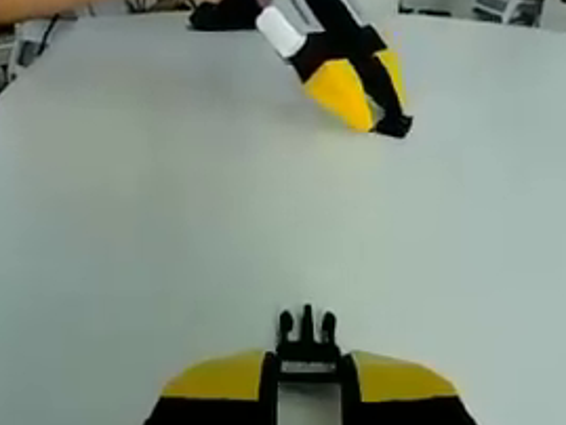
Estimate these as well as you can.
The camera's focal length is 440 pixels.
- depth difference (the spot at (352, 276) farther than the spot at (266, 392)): 3.0 inches
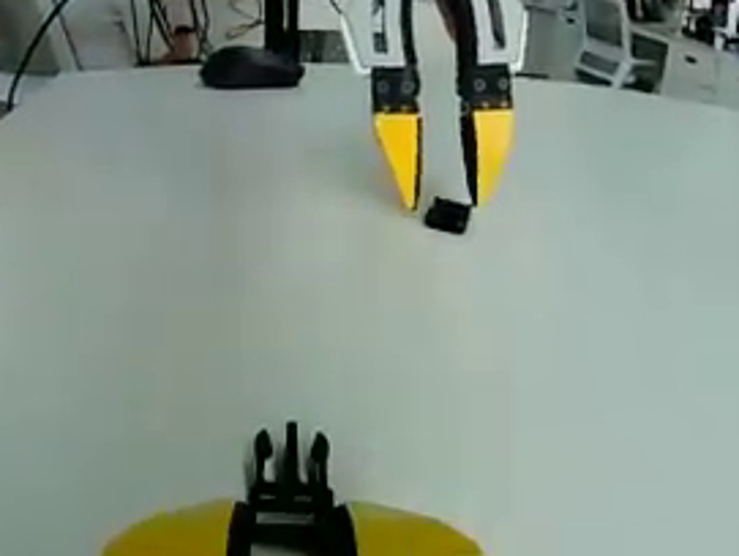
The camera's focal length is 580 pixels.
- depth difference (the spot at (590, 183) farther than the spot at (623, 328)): 5.9 inches
